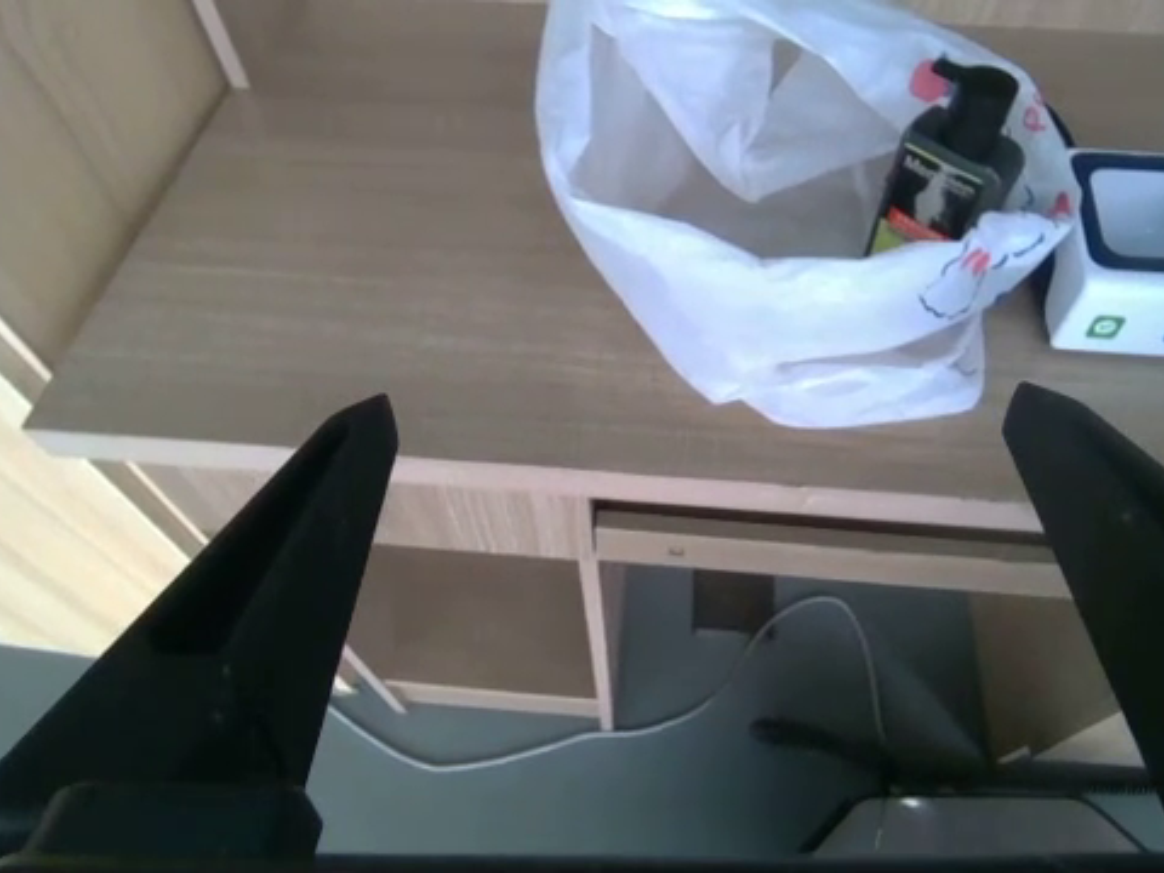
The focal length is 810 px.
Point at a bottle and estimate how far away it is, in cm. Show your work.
Position in the image: (959, 158)
Edge pixels: (901, 150), (1011, 187)
Apparent size = √((1011 − 901)² + (187 − 150)²) = 116 px
Real size ≈ 6.2 cm
Distance from the camera = focal length × real size ÷ apparent size = 810 × 6.2 ÷ 116 = 43.3 cm
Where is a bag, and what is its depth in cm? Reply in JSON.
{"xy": [728, 107], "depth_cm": 51.8}
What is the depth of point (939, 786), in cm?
100.4
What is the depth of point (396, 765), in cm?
102.5
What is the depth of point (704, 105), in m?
0.515
